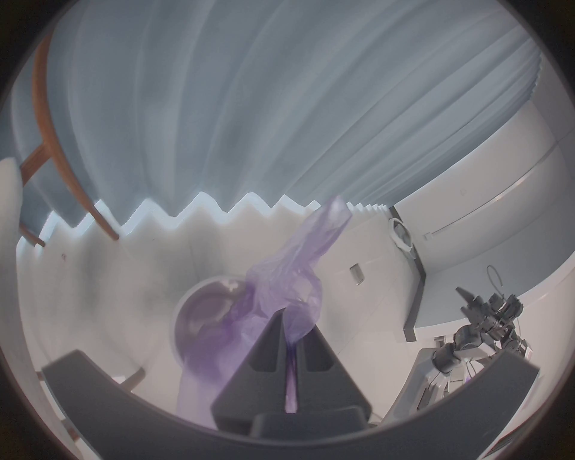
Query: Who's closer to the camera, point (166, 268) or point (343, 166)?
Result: Point (166, 268).
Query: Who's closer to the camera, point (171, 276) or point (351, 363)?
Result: Point (171, 276).
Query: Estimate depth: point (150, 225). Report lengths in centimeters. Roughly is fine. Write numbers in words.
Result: Forty-three centimetres.
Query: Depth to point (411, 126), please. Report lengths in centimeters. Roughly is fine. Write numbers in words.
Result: Forty-eight centimetres.
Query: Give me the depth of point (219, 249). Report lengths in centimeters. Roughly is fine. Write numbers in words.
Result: Fifty-four centimetres.
